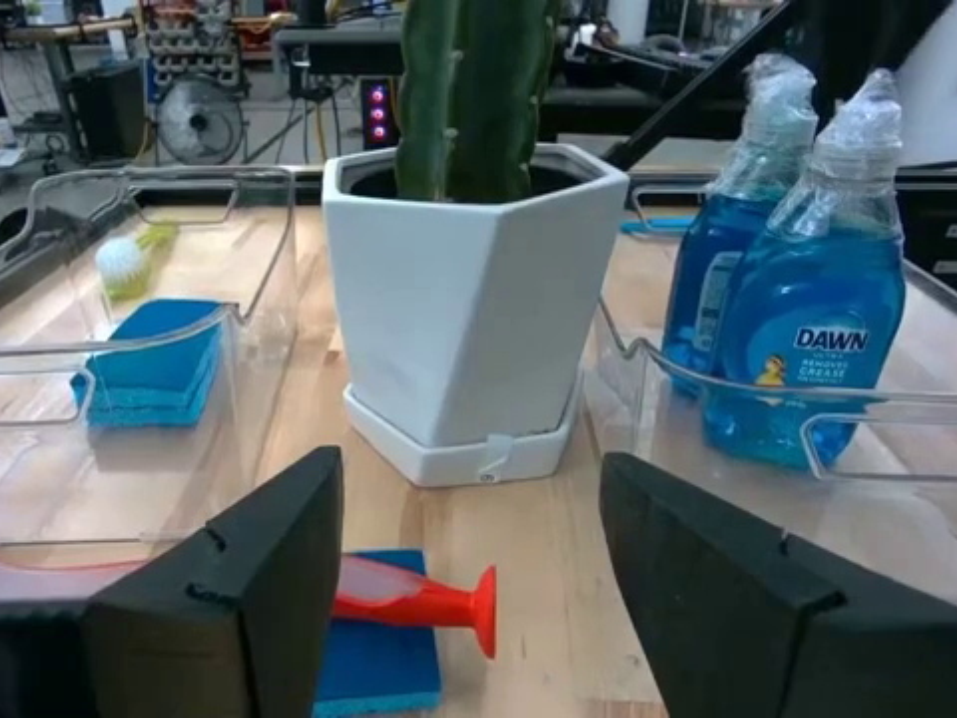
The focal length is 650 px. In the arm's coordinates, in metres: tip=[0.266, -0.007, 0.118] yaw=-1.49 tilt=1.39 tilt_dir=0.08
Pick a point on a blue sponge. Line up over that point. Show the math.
Blue sponge: at (381, 675)
Where the gripper would land: below the image
Error right in the image: about -0.026 m
Error up in the image: about 0.051 m
Image right, in the arm's axes = (cos(yaw), sin(yaw)) = (cos(-1.49), sin(-1.49)) = (0.081, -0.997)
Image up, in the arm's axes = (-sin(yaw), cos(yaw)) = (0.997, 0.081)
Move = error right * image right + error up * image up = -0.026 * (0.081, -0.997) + 0.051 * (0.997, 0.081) = (0.049, 0.030) m
Target = tip + move = (0.266, -0.007) + (0.049, 0.030) = (0.315, 0.023) m
Distance to move = sqrt(0.049^2 + 0.030^2) = 0.057 m
Lined up to begin with (within 0.02 m)? 0.057 >= 0.02, so no
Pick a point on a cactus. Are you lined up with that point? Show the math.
Cactus: at (475, 40)
Where the gripper would land: below the image
Error right in the image: about 0.011 m
Error up in the image: about 0.184 m
Image right, in the arm's axes = (cos(yaw), sin(yaw)) = (cos(-1.49), sin(-1.49)) = (0.081, -0.997)
Image up, in the arm's axes = (-sin(yaw), cos(yaw)) = (0.997, 0.081)
Move = error right * image right + error up * image up = 0.011 * (0.081, -0.997) + 0.184 * (0.997, 0.081) = (0.184, 0.004) m
Target = tip + move = (0.266, -0.007) + (0.184, 0.004) = (0.450, -0.003) m
Distance to move = sqrt(0.184^2 + 0.004^2) = 0.184 m
Lined up (within 0.02 m)? 0.184 >= 0.02, so no
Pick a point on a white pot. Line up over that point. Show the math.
White pot: at (465, 278)
Where the gripper would land: below the image
Error right in the image: about 0.007 m
Error up in the image: about 0.159 m
Image right, in the arm's axes = (cos(yaw), sin(yaw)) = (cos(-1.49), sin(-1.49)) = (0.081, -0.997)
Image up, in the arm's axes = (-sin(yaw), cos(yaw)) = (0.997, 0.081)
Move = error right * image right + error up * image up = 0.007 * (0.081, -0.997) + 0.159 * (0.997, 0.081) = (0.159, 0.006) m
Target = tip + move = (0.266, -0.007) + (0.159, 0.006) = (0.425, -0.001) m
Distance to move = sqrt(0.159^2 + 0.006^2) = 0.159 m
Lined up to begin with (within 0.02 m)? 0.159 >= 0.02, so no
